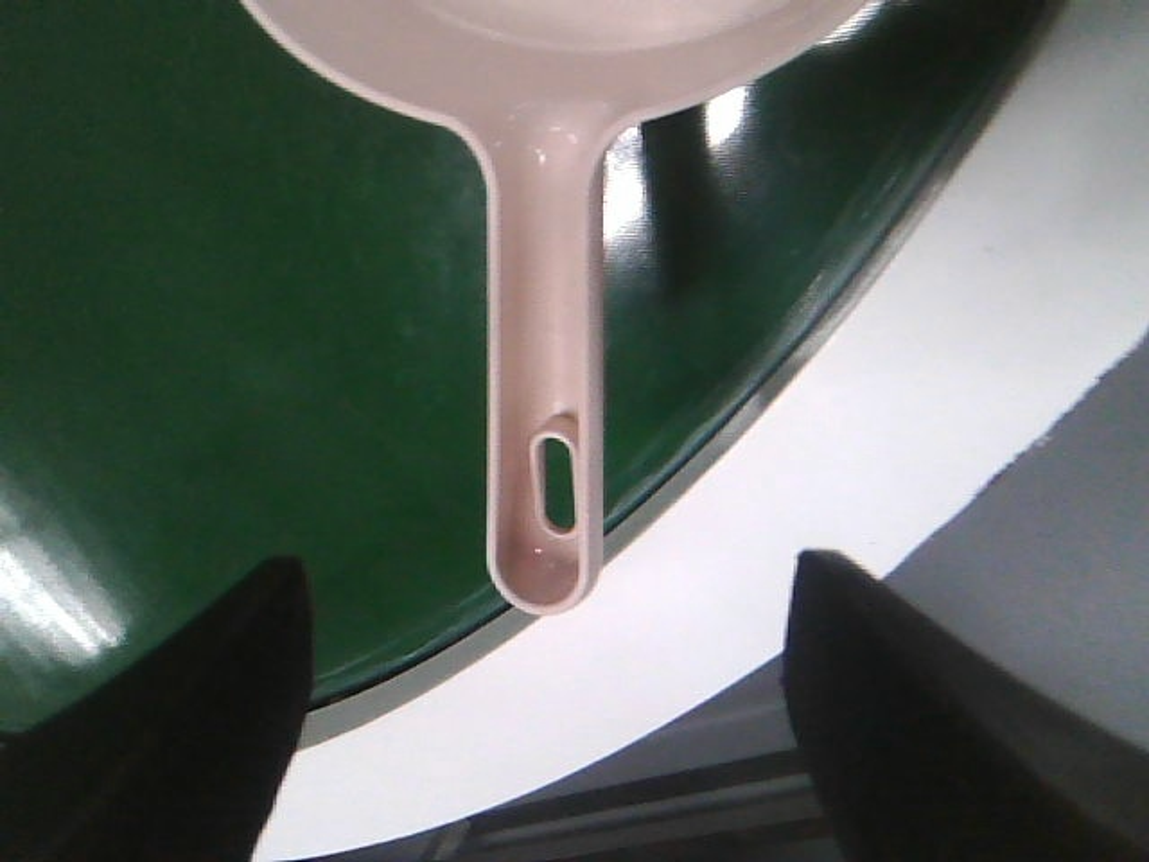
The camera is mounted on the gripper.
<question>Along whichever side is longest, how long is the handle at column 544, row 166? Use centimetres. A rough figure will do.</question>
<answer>Best guess, 13 cm.</answer>
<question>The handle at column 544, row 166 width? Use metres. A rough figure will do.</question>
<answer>0.03 m or so.</answer>
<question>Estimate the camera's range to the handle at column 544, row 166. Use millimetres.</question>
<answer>Maybe 231 mm.</answer>
